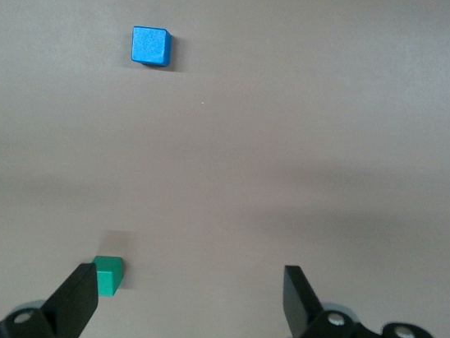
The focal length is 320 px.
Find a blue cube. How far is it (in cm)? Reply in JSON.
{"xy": [151, 41], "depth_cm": 46.2}
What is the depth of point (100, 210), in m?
0.569
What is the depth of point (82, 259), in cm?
59.0
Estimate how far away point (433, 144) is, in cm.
52.8
